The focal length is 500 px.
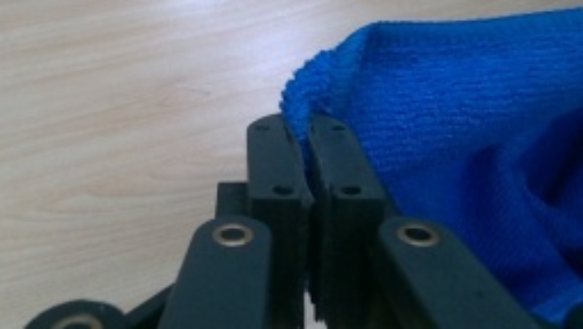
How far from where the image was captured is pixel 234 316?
0.188 ft

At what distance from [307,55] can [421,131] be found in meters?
0.220

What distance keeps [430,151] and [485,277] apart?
0.074 metres

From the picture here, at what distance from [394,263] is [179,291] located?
2.8 cm

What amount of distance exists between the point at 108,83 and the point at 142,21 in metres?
0.077

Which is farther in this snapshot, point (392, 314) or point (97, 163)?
point (97, 163)

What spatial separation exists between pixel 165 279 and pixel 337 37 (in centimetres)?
22.6

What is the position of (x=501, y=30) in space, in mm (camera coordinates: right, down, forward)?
(53, -34, 130)

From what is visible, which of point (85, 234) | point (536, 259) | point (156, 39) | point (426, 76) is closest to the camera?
point (426, 76)

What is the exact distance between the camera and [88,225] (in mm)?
222

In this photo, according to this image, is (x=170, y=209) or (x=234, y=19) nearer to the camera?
(x=170, y=209)

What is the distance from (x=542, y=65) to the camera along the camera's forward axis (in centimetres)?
13.1

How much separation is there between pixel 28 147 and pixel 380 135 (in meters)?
0.198

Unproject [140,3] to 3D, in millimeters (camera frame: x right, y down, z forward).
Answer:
(-116, -123, 363)

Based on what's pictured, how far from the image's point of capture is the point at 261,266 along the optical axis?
0.217 feet

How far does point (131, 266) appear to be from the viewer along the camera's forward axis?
211 mm

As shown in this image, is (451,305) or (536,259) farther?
(536,259)

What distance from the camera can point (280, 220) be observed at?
0.082 m

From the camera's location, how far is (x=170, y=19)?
35.3 cm

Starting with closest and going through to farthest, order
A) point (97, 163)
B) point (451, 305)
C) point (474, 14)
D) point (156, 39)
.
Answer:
1. point (451, 305)
2. point (97, 163)
3. point (156, 39)
4. point (474, 14)

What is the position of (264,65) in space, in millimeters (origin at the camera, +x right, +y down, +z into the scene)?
(-19, -66, 327)

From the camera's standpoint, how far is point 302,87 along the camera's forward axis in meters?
0.123

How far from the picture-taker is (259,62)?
327 mm
